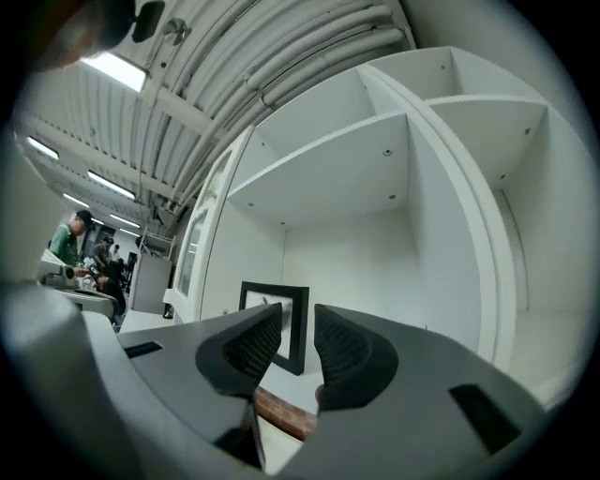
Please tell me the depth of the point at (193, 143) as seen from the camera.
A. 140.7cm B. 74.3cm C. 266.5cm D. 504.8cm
A.
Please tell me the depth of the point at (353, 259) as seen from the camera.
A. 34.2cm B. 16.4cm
A.
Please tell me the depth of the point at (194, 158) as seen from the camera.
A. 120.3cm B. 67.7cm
A.
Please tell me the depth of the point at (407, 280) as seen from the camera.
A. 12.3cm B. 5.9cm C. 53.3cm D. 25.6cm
D.
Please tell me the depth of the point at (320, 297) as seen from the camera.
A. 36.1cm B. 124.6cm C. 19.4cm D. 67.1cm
A.
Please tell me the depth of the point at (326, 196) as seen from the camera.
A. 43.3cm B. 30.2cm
B.
